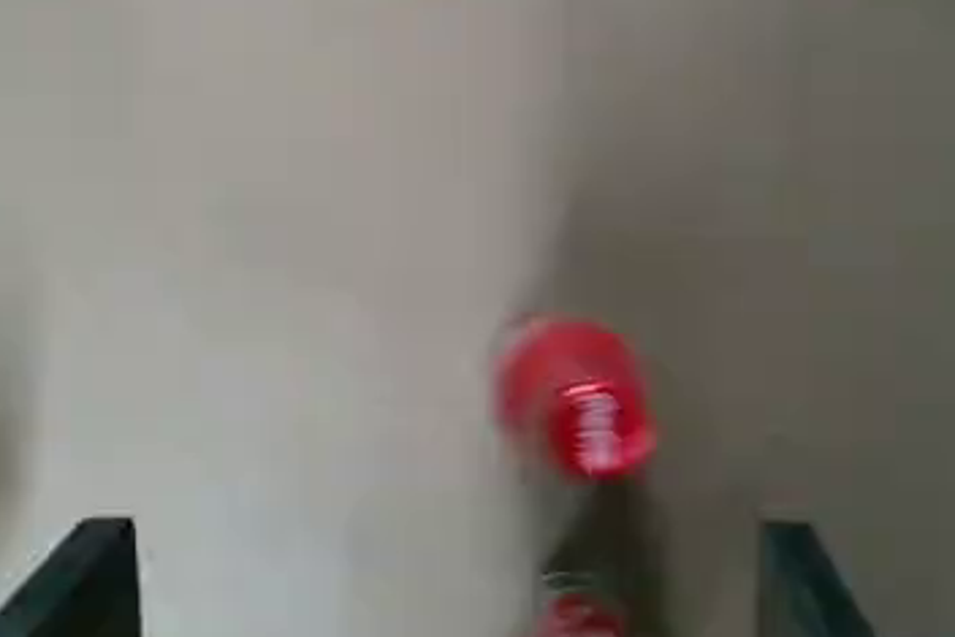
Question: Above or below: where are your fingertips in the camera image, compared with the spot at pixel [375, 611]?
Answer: Above.

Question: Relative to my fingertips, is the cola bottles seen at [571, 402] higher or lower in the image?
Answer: Higher.

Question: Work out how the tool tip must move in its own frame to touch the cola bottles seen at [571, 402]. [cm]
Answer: Right: 2.3 centimetres, down: 2.1 centimetres, forward: 12.8 centimetres.

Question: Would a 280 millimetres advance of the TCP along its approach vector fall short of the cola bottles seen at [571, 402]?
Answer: No.

